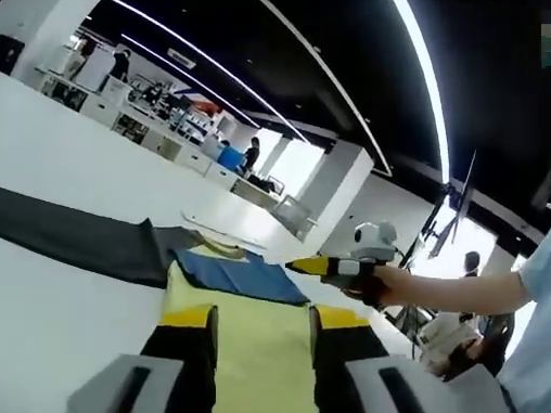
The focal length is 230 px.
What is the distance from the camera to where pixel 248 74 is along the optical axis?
4.242 metres

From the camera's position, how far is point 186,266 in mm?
324

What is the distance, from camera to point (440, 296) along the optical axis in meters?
0.306

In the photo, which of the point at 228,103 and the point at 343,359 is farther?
the point at 228,103

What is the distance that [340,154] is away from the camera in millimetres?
4659

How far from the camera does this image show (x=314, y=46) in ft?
7.927

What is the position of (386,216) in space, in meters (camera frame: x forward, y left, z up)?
(4.692, -2.492, -0.209)

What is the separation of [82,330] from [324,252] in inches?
209.14

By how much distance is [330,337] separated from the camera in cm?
7.9

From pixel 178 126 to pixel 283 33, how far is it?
3.626 m

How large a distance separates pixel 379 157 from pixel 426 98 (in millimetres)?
2327

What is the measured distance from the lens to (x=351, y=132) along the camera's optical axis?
4.317 metres

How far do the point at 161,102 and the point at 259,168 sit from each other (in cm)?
308.0

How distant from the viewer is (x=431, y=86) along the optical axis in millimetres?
1590

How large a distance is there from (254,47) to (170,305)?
13.465 ft

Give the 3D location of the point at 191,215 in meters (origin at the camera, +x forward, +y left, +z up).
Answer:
(0.555, 0.214, -0.022)

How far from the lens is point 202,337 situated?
0.252 ft

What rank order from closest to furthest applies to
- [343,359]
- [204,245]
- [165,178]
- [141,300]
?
[343,359] < [141,300] < [204,245] < [165,178]

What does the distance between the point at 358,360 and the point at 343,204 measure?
4837 millimetres

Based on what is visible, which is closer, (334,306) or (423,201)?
(334,306)

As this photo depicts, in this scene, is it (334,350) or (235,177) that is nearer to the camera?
(334,350)

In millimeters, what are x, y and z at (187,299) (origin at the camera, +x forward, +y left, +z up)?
(260, 112, -120)

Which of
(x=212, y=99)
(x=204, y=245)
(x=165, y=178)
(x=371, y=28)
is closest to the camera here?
(x=204, y=245)
